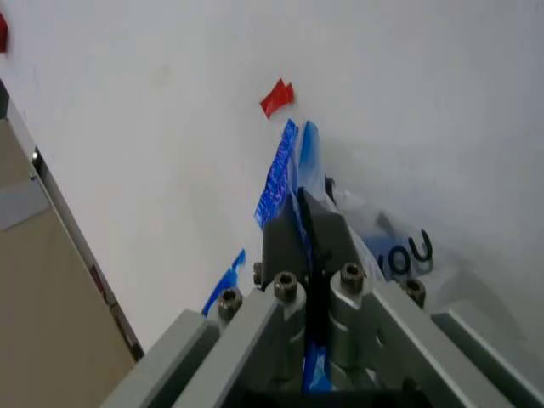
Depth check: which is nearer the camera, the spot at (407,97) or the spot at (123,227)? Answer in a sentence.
Of the two, the spot at (407,97) and the spot at (123,227), the one nearest the camera is the spot at (407,97).
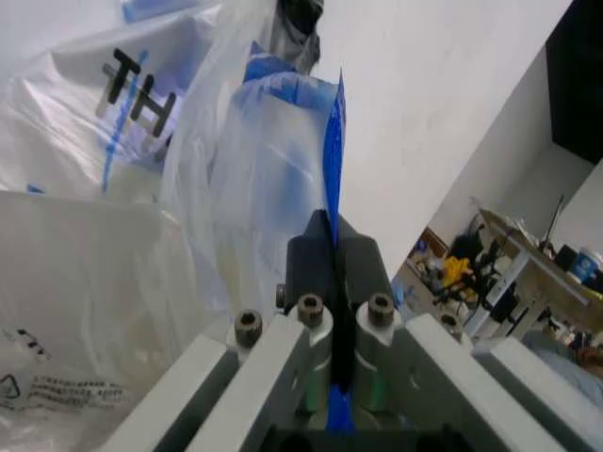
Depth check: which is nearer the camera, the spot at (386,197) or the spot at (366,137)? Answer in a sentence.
Of the two, the spot at (386,197) and the spot at (366,137), the one nearest the camera is the spot at (366,137).
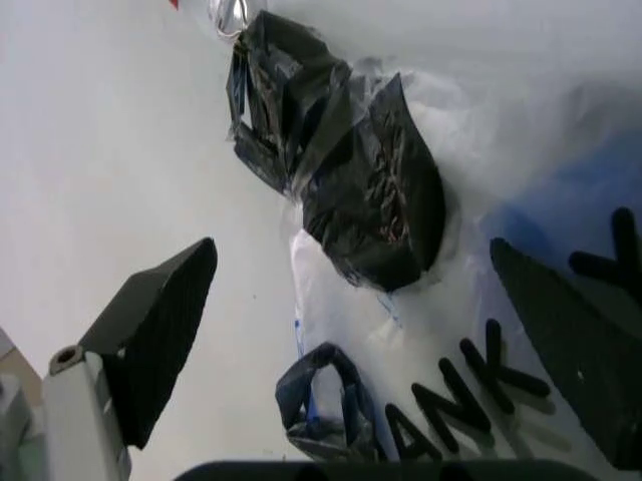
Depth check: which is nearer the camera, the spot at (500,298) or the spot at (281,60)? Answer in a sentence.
Of the two, the spot at (500,298) and the spot at (281,60), the one nearest the camera is the spot at (500,298).
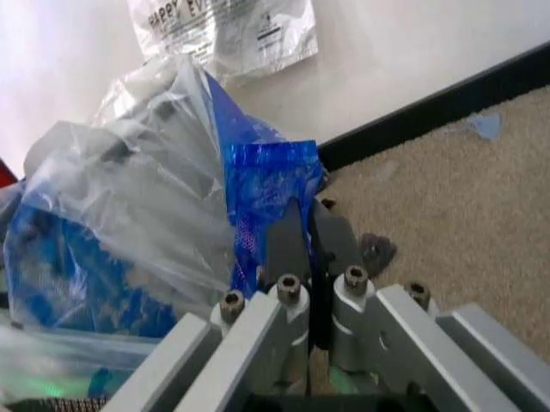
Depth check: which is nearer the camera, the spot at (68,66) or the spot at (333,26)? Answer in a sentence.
Of the two, the spot at (68,66) and the spot at (333,26), the one nearest the camera is the spot at (333,26).
